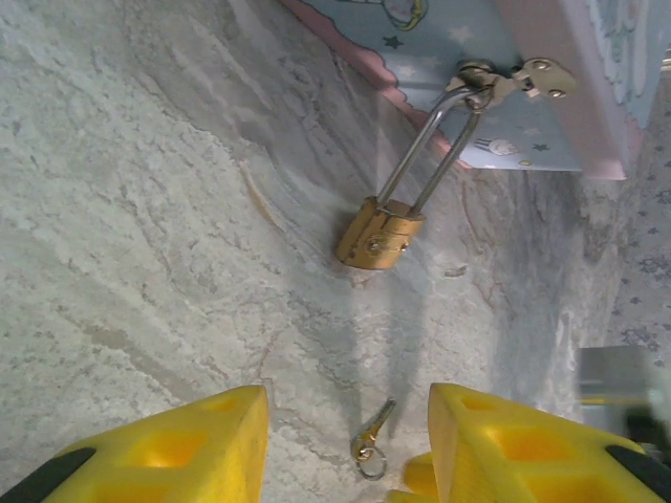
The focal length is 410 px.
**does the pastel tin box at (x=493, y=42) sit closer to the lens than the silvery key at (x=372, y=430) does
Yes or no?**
yes

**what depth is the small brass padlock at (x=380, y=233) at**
14.8 centimeters

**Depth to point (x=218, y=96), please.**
11.5 centimeters

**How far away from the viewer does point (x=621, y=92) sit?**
13.9 centimeters

